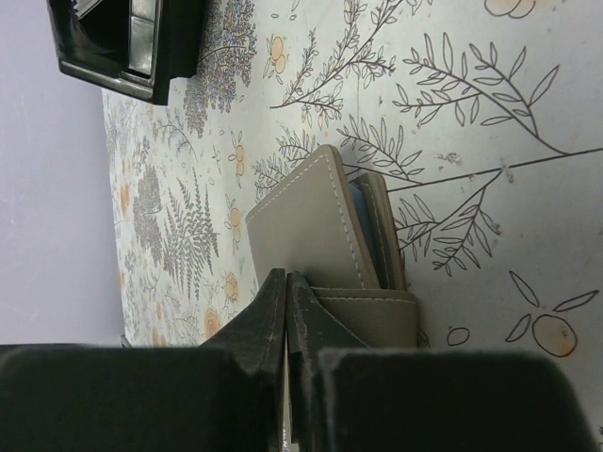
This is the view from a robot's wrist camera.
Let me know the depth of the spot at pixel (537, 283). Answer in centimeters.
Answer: About 9.1cm.
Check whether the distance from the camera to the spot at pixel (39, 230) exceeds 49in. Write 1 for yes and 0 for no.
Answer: 0
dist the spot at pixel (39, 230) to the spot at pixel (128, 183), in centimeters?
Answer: About 24.6cm.
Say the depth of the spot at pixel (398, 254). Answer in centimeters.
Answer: About 12.5cm.
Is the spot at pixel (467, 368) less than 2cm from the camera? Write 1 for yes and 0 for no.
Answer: 0
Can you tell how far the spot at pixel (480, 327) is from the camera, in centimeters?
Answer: About 10.5cm.
